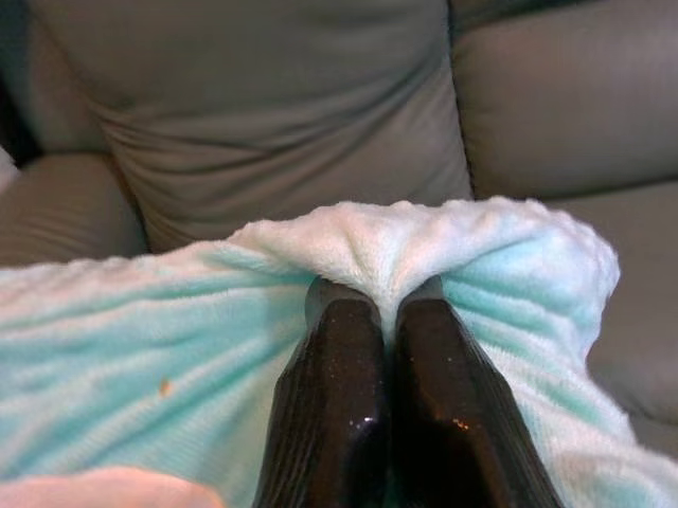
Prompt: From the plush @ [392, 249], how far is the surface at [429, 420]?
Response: 3.8 cm

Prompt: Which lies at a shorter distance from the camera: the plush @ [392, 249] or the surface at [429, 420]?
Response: the surface at [429, 420]

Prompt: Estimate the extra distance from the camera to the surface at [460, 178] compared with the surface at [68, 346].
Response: 50.4 cm

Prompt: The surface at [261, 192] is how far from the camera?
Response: 59.9 cm

